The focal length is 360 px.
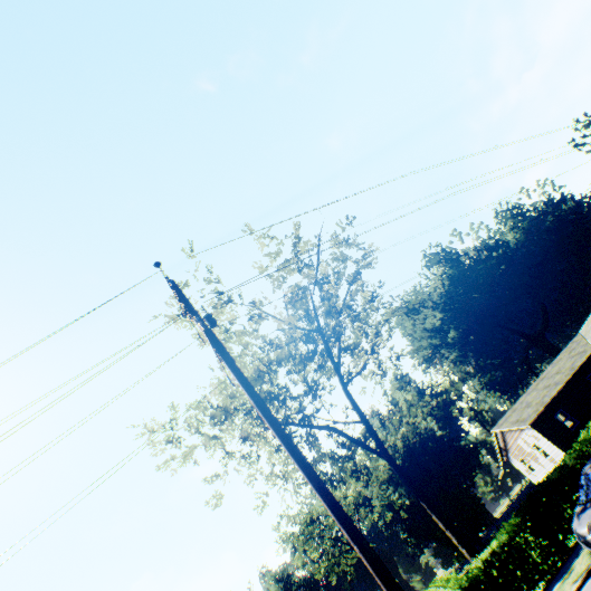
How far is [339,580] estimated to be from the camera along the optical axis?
76.6m

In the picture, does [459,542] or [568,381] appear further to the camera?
[568,381]

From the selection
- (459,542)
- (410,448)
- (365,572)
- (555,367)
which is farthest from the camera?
(365,572)

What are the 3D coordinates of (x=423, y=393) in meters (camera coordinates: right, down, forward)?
(27.62, 20.84, 74.44)

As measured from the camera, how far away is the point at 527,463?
33.5 m

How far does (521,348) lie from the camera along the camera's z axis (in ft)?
212

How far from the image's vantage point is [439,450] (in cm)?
5319

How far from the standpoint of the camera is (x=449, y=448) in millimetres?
53504

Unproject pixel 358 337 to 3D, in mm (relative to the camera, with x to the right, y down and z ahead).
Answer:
(4887, 3215, 26824)

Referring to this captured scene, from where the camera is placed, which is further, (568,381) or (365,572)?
(365,572)

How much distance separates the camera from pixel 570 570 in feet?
41.9

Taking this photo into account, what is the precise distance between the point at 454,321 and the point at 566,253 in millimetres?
22764

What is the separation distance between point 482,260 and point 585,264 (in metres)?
19.2

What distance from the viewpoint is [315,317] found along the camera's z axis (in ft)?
76.0

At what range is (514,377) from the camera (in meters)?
64.6

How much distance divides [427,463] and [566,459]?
4122cm

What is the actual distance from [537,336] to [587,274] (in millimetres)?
13319

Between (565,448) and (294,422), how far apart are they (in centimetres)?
2227

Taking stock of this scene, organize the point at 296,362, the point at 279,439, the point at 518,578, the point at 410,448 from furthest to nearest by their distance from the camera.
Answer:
the point at 410,448 > the point at 296,362 > the point at 518,578 > the point at 279,439

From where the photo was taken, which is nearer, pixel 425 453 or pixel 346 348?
pixel 346 348

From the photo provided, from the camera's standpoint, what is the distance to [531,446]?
31.0 meters

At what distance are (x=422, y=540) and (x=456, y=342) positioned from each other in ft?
100

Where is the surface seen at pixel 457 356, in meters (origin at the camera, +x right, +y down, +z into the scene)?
(25.39, 9.55, 53.96)
